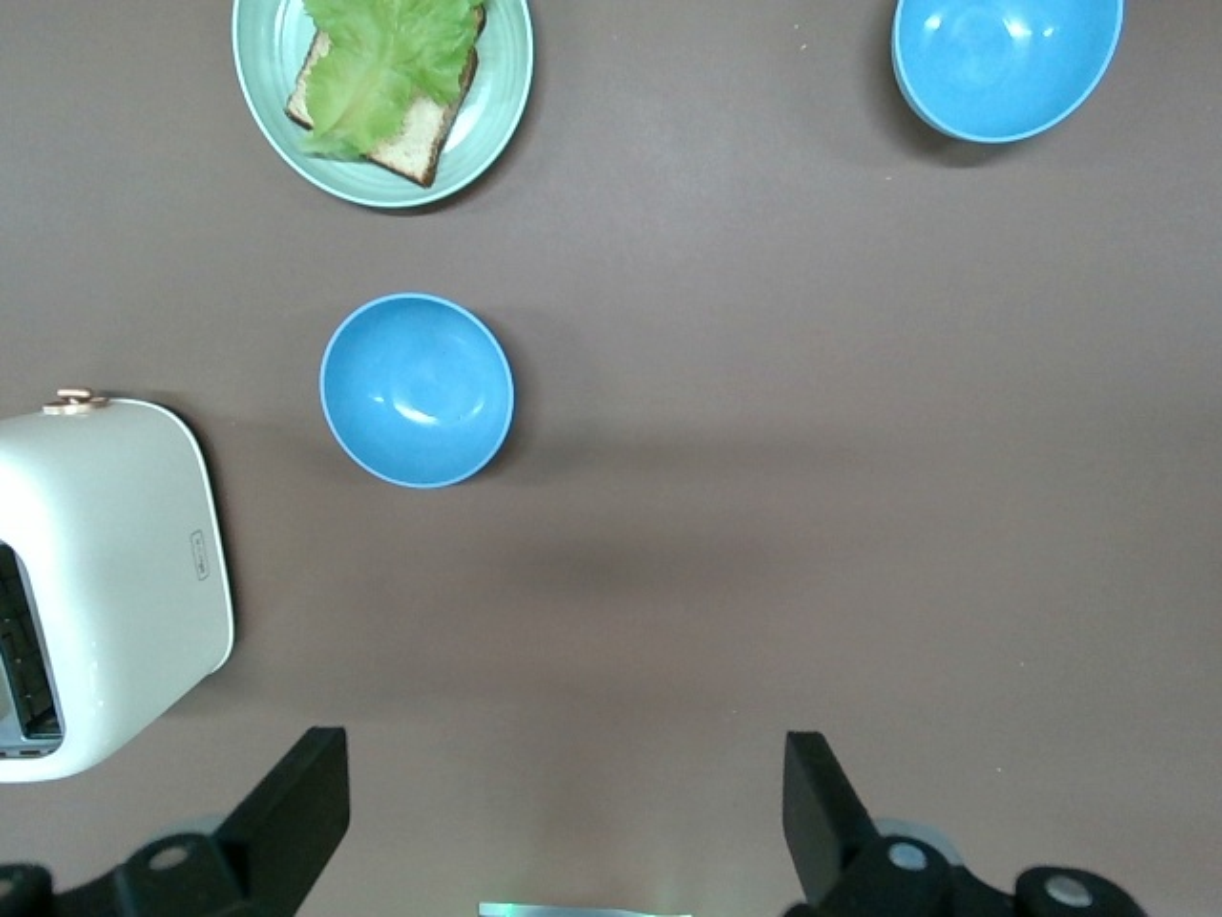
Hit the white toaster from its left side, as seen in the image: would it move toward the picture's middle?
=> Yes.
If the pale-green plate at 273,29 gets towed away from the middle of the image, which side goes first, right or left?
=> Left.
